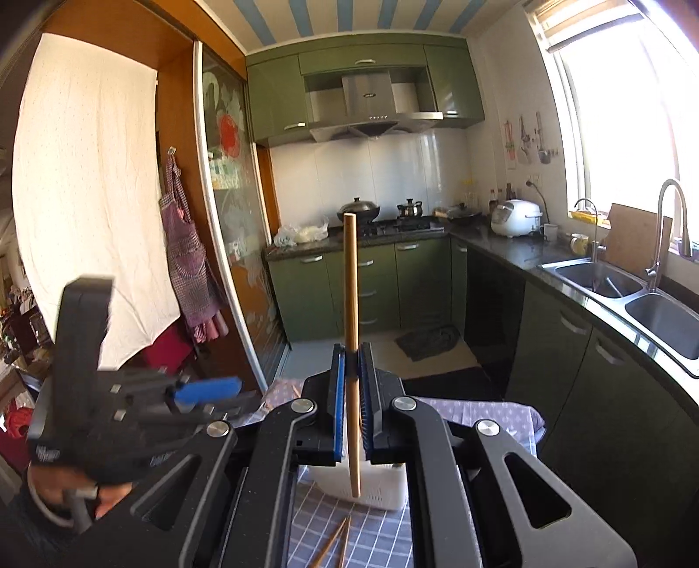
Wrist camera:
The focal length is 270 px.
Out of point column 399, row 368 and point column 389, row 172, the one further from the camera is point column 389, row 172.
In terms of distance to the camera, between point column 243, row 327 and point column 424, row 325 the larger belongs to point column 424, row 325.
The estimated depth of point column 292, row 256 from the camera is 1.79 metres.
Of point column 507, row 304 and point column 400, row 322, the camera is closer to point column 507, row 304.
